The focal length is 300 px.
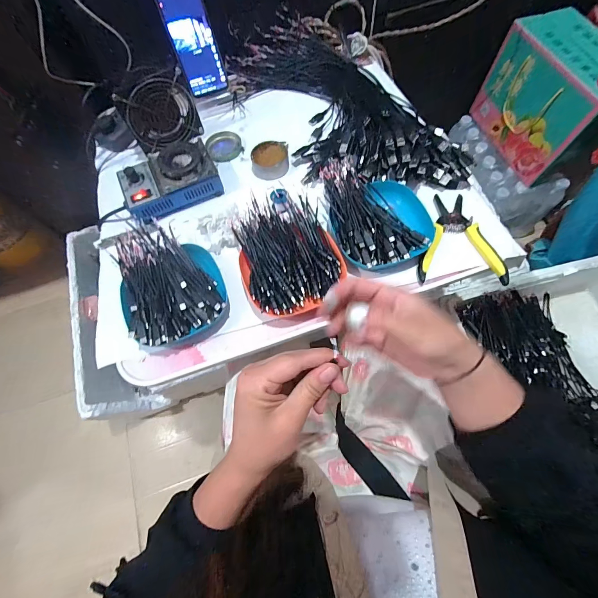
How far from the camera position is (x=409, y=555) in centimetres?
23.0

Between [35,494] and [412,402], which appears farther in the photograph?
[35,494]

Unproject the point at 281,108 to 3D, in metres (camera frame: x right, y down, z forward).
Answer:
(-0.034, -0.371, 0.590)

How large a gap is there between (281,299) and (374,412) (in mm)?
217

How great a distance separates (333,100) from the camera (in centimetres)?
58.9

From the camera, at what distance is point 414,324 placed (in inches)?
10.09

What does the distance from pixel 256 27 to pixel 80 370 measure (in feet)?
2.699

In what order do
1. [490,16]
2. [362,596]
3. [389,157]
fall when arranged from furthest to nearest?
[490,16]
[389,157]
[362,596]

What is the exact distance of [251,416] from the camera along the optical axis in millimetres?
235

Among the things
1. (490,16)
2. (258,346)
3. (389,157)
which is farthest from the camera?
(490,16)

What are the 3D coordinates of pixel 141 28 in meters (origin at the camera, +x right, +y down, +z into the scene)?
(-0.271, -0.465, 0.520)

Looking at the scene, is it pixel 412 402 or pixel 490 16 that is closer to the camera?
pixel 412 402

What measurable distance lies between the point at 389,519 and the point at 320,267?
0.930 feet

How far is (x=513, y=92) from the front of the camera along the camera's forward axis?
776 mm

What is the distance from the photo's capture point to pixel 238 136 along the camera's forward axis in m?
0.557

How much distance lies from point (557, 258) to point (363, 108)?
63.0cm

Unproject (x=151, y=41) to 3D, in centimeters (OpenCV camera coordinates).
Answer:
(-26.0, -45.3, 53.2)

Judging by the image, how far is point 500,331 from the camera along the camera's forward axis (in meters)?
0.624

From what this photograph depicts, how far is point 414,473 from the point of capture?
0.372 metres

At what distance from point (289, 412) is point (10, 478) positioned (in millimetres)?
1032

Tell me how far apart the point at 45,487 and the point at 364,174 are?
116.1 cm

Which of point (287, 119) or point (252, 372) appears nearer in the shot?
point (252, 372)

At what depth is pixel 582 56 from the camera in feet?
2.139
